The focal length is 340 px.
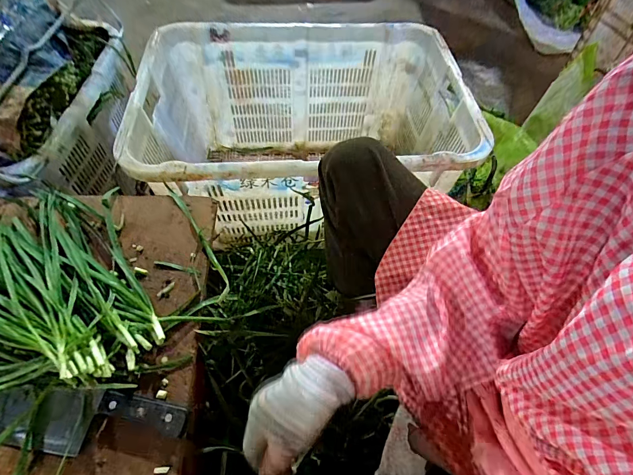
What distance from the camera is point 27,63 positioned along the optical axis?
0.597 m

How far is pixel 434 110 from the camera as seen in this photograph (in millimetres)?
824

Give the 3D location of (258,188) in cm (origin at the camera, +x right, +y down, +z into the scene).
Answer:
(-10.9, -9.2, 63.4)

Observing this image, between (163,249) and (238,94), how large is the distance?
593 millimetres

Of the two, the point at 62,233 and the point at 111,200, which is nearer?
the point at 62,233

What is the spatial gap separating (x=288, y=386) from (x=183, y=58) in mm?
803

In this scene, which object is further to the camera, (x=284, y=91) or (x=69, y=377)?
(x=284, y=91)

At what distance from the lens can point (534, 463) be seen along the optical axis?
0.290m

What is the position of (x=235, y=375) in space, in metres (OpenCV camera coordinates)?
(-0.138, 0.235, 0.576)

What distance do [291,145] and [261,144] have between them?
9.7 centimetres

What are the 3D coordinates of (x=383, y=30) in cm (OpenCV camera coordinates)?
(16.9, -52.0, 84.9)

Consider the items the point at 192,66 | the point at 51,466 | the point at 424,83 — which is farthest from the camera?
the point at 424,83

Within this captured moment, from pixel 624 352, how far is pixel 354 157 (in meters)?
0.371

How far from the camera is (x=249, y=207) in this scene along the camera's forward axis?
690 mm

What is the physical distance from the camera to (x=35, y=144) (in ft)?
1.902

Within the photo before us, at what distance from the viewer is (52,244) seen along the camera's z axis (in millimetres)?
459

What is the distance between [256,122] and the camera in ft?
3.269

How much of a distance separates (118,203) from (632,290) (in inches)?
23.21

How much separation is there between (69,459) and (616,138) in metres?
0.547

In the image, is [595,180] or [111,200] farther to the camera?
[111,200]

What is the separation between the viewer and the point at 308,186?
63.6 cm

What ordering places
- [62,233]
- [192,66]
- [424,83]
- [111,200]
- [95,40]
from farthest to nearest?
[424,83] > [192,66] > [95,40] > [111,200] > [62,233]

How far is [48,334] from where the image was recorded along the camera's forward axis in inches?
14.95
